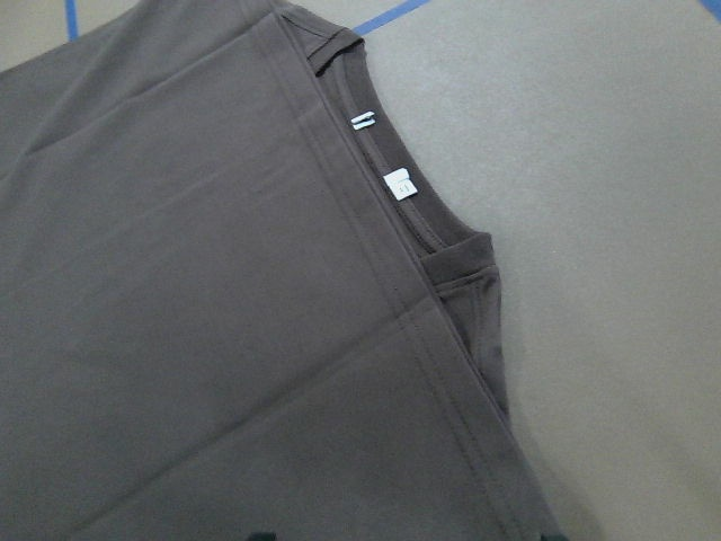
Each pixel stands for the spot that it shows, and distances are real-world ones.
As the crow flies, point [374, 239] to point [566, 476] is 14.6 centimetres.
The camera sees point [472, 282] at a depth of 26.0 centimetres.
Given point [566, 476] and point [341, 401], the farther one from the lens is point [341, 401].
Along the optical axis, point [112, 38] is offset behind point [374, 239] by 14.3 centimetres.
